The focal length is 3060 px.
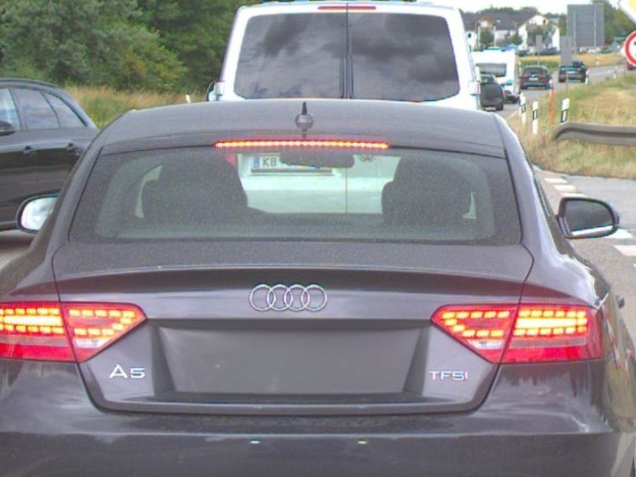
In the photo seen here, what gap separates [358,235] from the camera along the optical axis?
7.47 m

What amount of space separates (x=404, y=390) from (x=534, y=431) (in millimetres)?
351

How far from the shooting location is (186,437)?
7445 mm

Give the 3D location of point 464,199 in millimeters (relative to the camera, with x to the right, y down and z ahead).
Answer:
(377, -100, 7882)

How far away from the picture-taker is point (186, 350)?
7.47m

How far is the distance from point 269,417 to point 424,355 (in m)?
0.41

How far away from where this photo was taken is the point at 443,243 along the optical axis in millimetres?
7889

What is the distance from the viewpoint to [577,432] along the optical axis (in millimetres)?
7469

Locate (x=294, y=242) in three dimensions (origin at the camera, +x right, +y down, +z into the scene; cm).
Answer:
(-6, 1, 770)

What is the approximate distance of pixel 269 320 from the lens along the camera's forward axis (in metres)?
7.43

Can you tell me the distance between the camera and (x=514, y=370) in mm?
7420

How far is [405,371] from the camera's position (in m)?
7.44

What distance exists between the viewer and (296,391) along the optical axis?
293 inches

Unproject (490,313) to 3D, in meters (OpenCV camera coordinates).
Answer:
(0.42, 0.18, 7.45)
